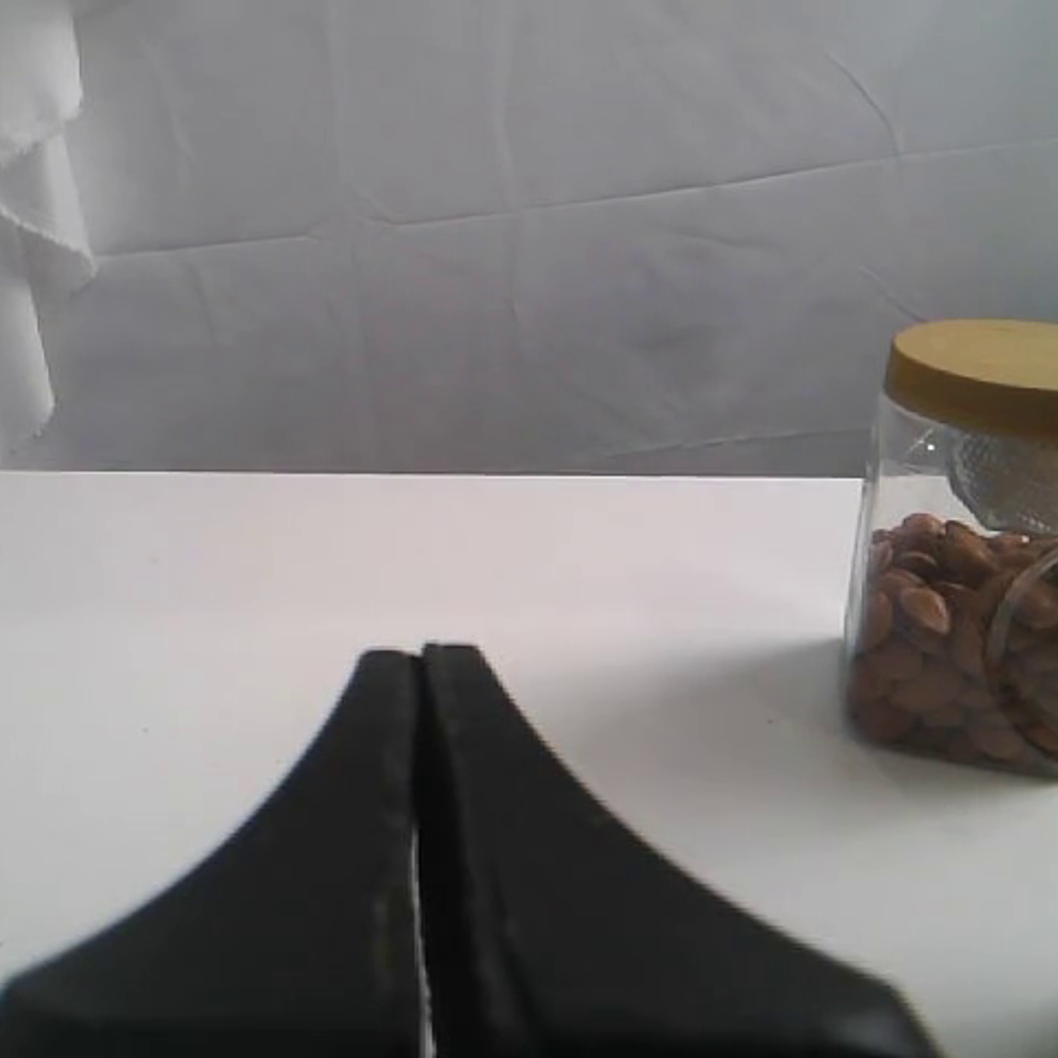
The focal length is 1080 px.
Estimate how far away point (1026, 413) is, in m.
0.345
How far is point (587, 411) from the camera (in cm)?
95.6
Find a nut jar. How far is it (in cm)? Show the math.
Location: (979, 618)
Edge pixels: (973, 764), (1002, 322)
Apparent size = sqrt((1002 - 973)**2 + (764 - 322)**2) = 443 px
True size ~ 16.4 cm
Distance = focal length * true size / apparent size = 1080 * 16.4 / 443 = 40.0 cm
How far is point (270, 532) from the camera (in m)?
0.615
